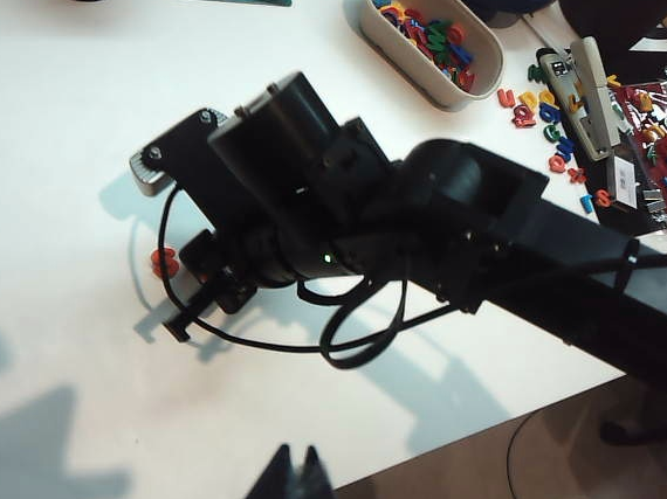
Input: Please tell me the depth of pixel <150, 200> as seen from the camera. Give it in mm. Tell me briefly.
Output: Pixel <150, 200> sits about 453 mm away.
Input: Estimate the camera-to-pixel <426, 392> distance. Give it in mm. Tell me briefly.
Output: It's about 508 mm away.
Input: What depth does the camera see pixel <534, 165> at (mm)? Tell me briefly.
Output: Its depth is about 666 mm.
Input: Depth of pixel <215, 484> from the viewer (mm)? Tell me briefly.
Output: Depth: 411 mm.
